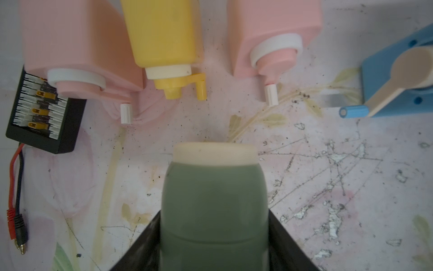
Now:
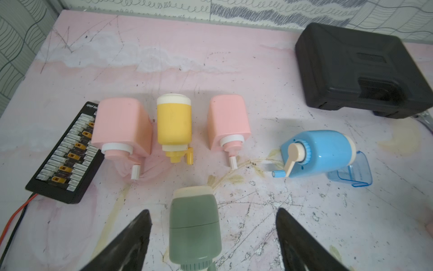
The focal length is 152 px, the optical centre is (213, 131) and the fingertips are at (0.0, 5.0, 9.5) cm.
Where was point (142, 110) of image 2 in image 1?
[107, 6]
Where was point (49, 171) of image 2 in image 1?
[24, 115]
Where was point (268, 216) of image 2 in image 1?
[320, 173]
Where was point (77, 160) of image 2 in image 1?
[52, 100]
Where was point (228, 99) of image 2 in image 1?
out of view
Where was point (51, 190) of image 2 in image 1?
[34, 138]
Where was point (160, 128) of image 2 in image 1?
[133, 37]
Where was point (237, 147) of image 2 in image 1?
[285, 63]
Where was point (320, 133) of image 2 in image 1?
out of view
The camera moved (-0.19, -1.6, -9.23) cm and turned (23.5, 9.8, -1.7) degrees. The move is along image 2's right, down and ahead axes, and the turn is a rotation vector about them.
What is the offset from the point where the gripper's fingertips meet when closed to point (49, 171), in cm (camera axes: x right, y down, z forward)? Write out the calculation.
Same point in image 1: (24, 115)
Lens distortion: small
Corrected for the turn = (24, 115) rotated by (-23.5, -9.8, 1.7) degrees = (-71, 176)
Disparity in x = -71 - 49 = -120 px
Pixels from centre = -71 - 213 = -284 px
Depth = (focal length · move right - pixels from centre · move ahead) / disparity = (152 · (-0.19) - (-284) · (-9.23)) / (-120) = (-28.88 - 2621.32) / (-120) = -2650.2 / (-120) = 22.1 cm
Right of the camera ≈ -24.0 cm
Down from the camera ≈ 5.5 cm
Offset = (right, down, depth) - fingertips = (-24.0, 5.5, 22.1) - (0.0, 5.0, 9.5) = (-24.0, 0.5, 12.6) cm
Would the fingertips close on that exact spot? no
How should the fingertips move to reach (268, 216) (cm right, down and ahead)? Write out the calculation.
Same point in image 1: (320, 173)
Lens distortion: small
Corrected for the turn = (320, 173) rotated by (-23.5, -9.8, 1.7) degrees = (301, 247)
Disparity in x = 301 - 268 = 33 px
Pixels from centre = 301 - 213 = 88 px
Depth = (focal length · move right - pixels from centre · move ahead) / disparity = (152 · (-0.19) - 88 · (-9.23)) / 33 = (-28.88 - (-812.24)) / 33 = 783.36 / 33 = 23.7 cm
Right of the camera ≈ 8.6 cm
Down from the camera ≈ 12.4 cm
Offset = (right, down, depth) - fingertips = (8.6, 12.4, 23.7) - (0.0, 5.0, 9.5) = (8.6, 7.4, 14.2) cm
Would the fingertips close on that exact spot? no
